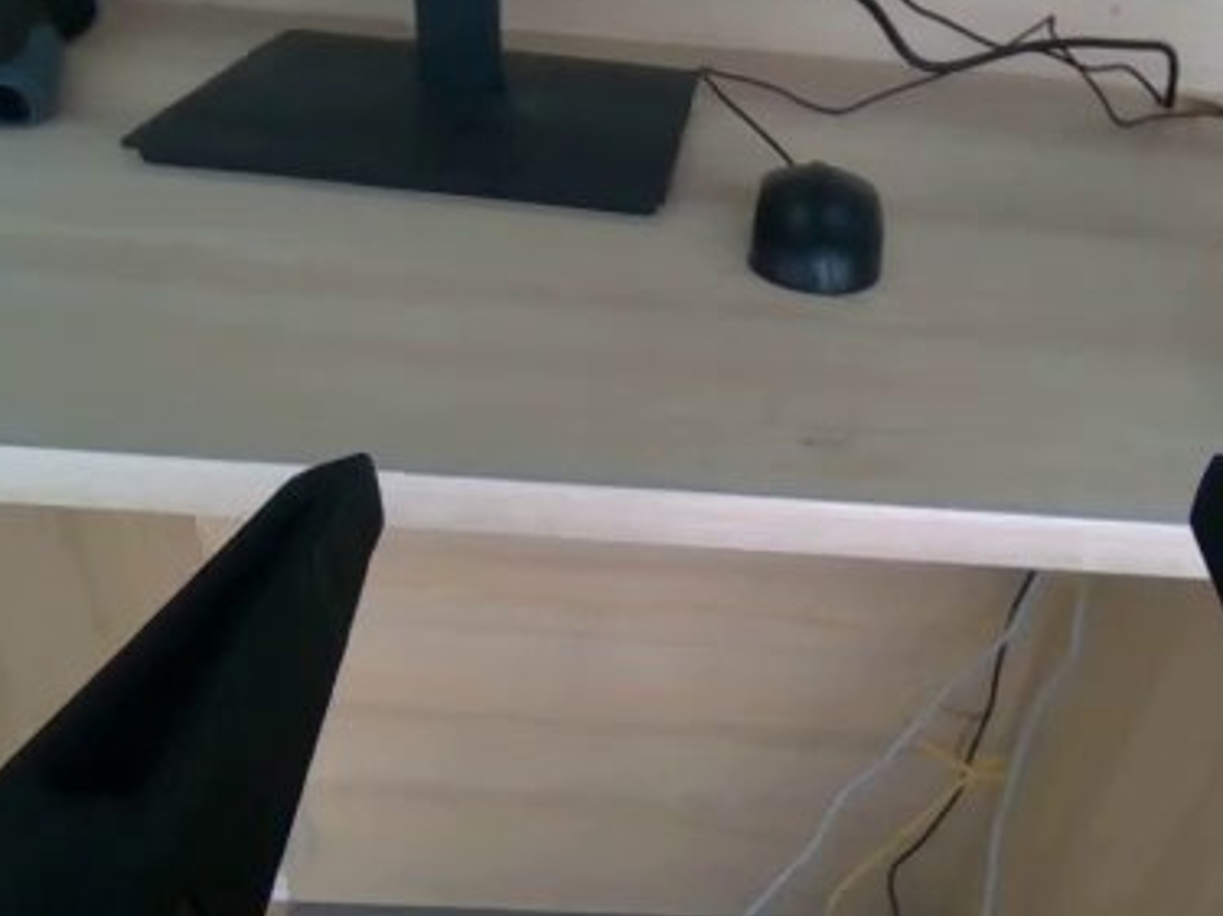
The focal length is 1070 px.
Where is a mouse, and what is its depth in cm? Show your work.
Location: (813, 229)
Endpoints: (751, 229), (882, 229)
Size in pixels = 882 - 751 = 131 px
True size ≈ 4.9 cm
Depth = focal length × true size / size in pixels = 1070 × 4.9 / 131 = 40.0 cm
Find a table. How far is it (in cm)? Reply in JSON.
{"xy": [653, 480], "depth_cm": 27.0}
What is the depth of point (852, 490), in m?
0.28
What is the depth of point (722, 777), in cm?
104.6
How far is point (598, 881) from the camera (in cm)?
114.2
